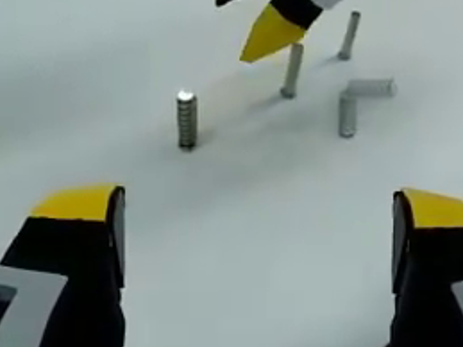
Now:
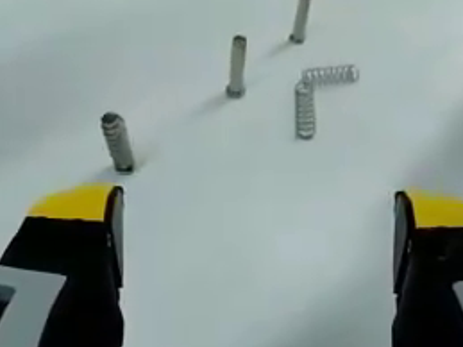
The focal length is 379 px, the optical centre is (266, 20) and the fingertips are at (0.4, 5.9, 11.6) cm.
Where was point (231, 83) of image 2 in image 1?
[285, 85]
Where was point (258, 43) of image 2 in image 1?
[311, 54]
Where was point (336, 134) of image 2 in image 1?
[374, 137]
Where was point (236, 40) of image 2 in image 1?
[295, 47]
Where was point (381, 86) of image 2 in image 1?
[419, 101]
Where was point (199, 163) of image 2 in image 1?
[252, 148]
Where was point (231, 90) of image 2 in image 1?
[285, 91]
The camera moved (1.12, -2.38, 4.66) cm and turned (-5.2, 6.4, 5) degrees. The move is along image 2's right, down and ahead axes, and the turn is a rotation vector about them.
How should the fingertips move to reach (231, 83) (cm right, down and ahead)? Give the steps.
In image 1: (285, 85)
Lens distortion: small
Without the rotation = (285, 85) rotated by (5.2, -6.4, -5) degrees = (247, 50)
Shift in y = 50 - 83 = -33 px
Pixels from centre = 50 - 20 = 30 px
Depth = (focal length * move down - pixels from centre * move ahead) / shift = (379 * (-2.38) - 30 * 4.66) / (-33) = (-902.02 - 139.8) / (-33) = -1041.82 / (-33) = 31.6 cm
Right of the camera = (x - centre x) * depth / focal length = (231 - 266) * 31.6 / 379 = -2.9 cm
Down from the camera = (y - centre y) * depth / focal length = (83 - 20) * 31.6 / 379 = 5.3 cm
From the fingertips = (right, down, depth) - fingertips = (-2.9, 5.3, 31.6) - (0.4, 5.9, 11.6) = (-3.3, -0.6, 20.0) cm
If I closed now, would that point be between the fingertips? no
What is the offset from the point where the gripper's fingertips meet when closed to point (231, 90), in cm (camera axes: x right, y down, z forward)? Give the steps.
In image 1: (285, 91)
Lens distortion: small
Without the rotation = (285, 91) rotated by (5.2, -6.4, -5) degrees = (247, 56)
Shift in y = 56 - 90 = -34 px
Pixels from centre = 56 - 20 = 36 px
Depth = (focal length * move down - pixels from centre * move ahead) / shift = (379 * (-2.38) - 36 * 4.66) / (-34) = (-902.02 - 167.76) / (-34) = -1069.78 / (-34) = 31.5 cm
Right of the camera = (x - centre x) * depth / focal length = (231 - 266) * 31.5 / 379 = -2.9 cm
Down from the camera = (y - centre y) * depth / focal length = (90 - 20) * 31.5 / 379 = 5.8 cm
From the fingertips = (right, down, depth) - fingertips = (-2.9, 5.8, 31.5) - (0.4, 5.9, 11.6) = (-3.3, -0.1, 19.9) cm
If I closed now, would that point be between the fingertips? no
